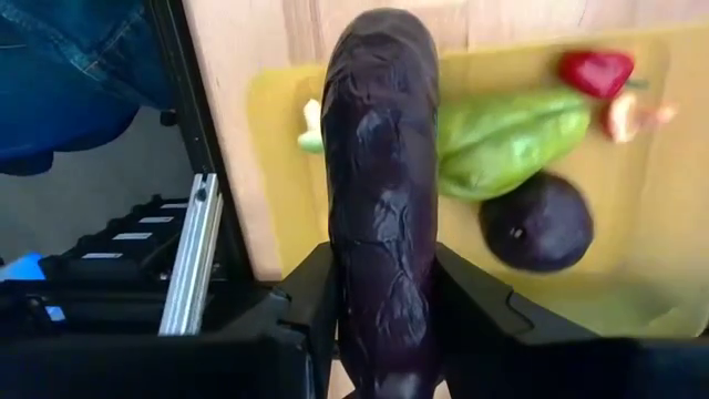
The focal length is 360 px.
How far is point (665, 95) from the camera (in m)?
0.228
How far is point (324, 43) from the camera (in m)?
0.251
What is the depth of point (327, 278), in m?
0.080
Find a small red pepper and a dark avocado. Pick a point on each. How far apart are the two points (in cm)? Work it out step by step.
Small red pepper: at (596, 72), depth ≈ 21.0 cm
Dark avocado: at (537, 222), depth ≈ 23.2 cm
Gap across the image ≈ 9.2 cm
Depth gap = 23.2 - 21.0 = 2.2 cm
Total distance = √(gap across the image² + depth gap²) = √(9.2² + 2.2²) = 9.5 cm
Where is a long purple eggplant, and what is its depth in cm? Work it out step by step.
Position in the image: (380, 190)
Opposite edges: (329, 203), (437, 203)
Size in pixels = 437 - 329 = 108 px
Actual size ≈ 2.7 cm
Depth = focal length · actual size / size in pixels = 360 · 2.7 / 108 = 9.0 cm
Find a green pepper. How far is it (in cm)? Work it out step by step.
Position in the image: (512, 126)
Opposite edges: (509, 95), (518, 185)
Size in pixels = √((518 - 509)² + (185 - 95)²) = 90 px
Actual size ≈ 5.4 cm
Depth = focal length · actual size / size in pixels = 360 · 5.4 / 90 = 21.6 cm
